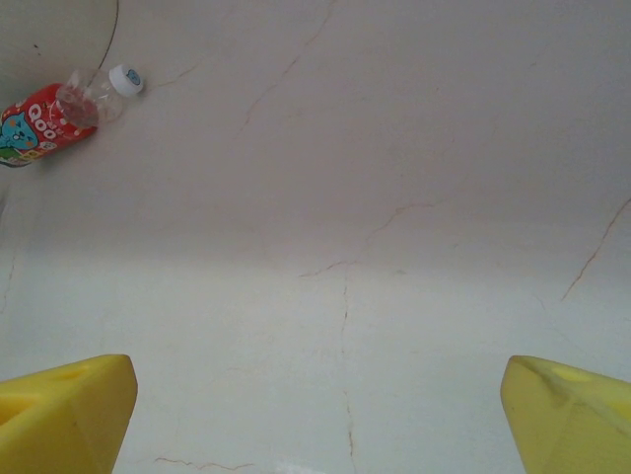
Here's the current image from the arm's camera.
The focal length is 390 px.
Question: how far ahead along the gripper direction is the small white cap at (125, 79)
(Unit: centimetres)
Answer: 35.5 cm

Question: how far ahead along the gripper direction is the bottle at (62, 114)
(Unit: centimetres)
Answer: 35.5 cm

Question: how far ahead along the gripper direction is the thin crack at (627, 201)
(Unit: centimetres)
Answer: 11.3 cm

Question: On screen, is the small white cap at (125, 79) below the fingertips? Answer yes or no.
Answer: no

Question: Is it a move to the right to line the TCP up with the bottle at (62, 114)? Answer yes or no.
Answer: no

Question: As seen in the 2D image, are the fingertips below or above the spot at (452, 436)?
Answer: above

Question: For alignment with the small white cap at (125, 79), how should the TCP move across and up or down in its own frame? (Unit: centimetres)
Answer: left: 19.8 cm, then up: 3.9 cm

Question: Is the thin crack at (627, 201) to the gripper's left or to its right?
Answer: right

